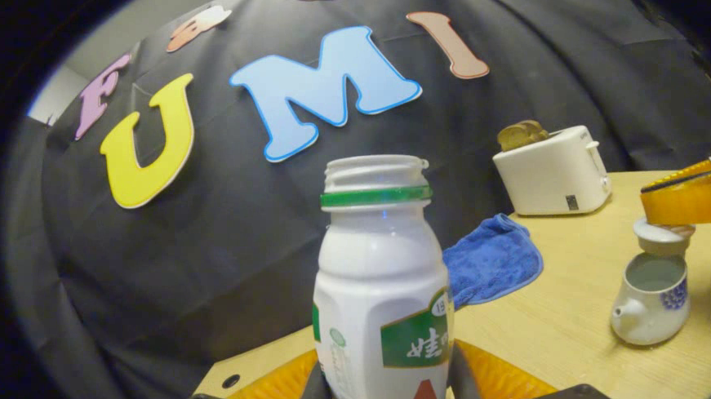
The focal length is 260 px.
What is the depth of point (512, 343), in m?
0.234
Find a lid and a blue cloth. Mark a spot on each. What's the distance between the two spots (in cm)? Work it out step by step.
Lid: at (367, 179), depth ≈ 8.5 cm
Blue cloth: at (494, 260), depth ≈ 39.4 cm
Gap in the image plane ≈ 19.6 cm
Depth gap = 39.4 - 8.5 = 30.9 cm
Straight-line distance = √(gap in the image plane² + depth gap²) = √(19.6² + 30.9²) = 36.6 cm
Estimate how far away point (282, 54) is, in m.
0.456
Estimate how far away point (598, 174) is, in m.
0.351
